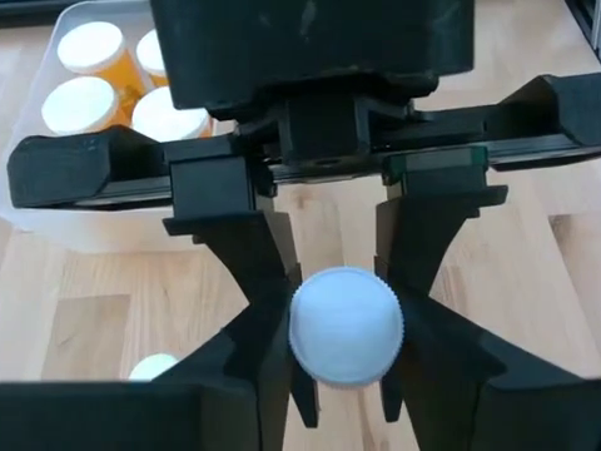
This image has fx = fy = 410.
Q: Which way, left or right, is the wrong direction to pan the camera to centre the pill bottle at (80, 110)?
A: right
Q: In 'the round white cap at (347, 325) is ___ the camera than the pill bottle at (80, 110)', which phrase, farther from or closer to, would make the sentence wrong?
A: farther from
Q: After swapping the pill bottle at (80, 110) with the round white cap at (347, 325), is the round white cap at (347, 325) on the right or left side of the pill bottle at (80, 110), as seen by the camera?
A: left
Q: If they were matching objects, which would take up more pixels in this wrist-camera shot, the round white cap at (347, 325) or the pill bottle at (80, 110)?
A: the round white cap
